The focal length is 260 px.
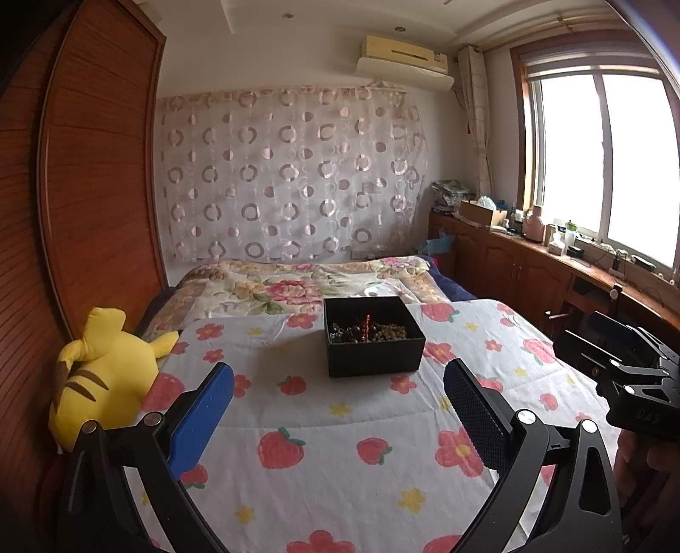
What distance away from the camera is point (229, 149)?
1727 mm

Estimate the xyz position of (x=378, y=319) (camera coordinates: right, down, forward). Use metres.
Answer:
(0.066, 0.051, 0.435)

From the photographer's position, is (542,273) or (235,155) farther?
(235,155)

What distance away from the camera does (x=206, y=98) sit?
1493 mm

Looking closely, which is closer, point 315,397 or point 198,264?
point 315,397

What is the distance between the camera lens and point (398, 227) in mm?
2258

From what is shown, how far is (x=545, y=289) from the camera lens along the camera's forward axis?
113.8cm

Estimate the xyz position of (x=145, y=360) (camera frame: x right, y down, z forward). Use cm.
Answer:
(-49.4, 18.1, 51.4)

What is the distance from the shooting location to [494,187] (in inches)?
73.49

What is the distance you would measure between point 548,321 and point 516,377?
85.0 cm

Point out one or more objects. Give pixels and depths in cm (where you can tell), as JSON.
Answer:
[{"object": "black open box", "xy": [373, 336]}, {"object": "yellow plush toy", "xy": [101, 370]}, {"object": "wooden wardrobe", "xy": [98, 191]}, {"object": "floral quilt", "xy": [306, 284], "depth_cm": 128.7}]

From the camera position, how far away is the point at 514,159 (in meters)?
1.583

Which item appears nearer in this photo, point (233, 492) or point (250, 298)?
point (233, 492)

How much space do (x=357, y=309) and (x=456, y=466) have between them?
286 mm

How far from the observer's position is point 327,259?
89.74 inches

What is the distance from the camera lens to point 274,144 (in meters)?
1.799

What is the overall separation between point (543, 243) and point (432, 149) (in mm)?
1310

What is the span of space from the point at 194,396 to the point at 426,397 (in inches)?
11.43
